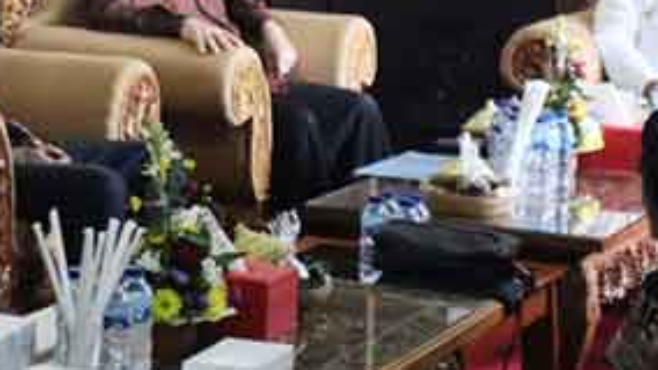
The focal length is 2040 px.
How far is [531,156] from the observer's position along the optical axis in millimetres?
4452

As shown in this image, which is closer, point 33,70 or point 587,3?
point 33,70

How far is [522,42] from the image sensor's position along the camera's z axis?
19.4 ft

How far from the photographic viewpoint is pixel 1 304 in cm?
424

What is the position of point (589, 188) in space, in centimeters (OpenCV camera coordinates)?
(60, 1, 468)

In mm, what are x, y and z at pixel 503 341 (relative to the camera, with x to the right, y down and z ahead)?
(428, 383, 5011)

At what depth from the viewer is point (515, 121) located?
4469mm

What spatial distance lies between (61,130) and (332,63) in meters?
1.11

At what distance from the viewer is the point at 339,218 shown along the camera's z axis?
13.9 feet

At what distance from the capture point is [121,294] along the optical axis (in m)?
2.85

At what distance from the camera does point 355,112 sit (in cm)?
567

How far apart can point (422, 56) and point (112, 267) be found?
162 inches

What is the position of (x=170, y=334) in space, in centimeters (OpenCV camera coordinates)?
(-23, 22, 300)

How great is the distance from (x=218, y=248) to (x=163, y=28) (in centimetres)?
238

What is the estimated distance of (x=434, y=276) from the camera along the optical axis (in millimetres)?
3590

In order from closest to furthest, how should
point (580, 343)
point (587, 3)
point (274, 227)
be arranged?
point (274, 227)
point (580, 343)
point (587, 3)

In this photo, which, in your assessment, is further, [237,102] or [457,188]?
[237,102]

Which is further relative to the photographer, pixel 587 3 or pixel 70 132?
pixel 587 3

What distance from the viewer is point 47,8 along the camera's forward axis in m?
5.56

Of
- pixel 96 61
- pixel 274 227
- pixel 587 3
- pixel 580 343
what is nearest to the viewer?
pixel 274 227

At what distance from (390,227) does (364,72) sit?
7.45ft

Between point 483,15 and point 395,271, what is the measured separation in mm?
3237

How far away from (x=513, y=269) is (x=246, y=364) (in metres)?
1.04
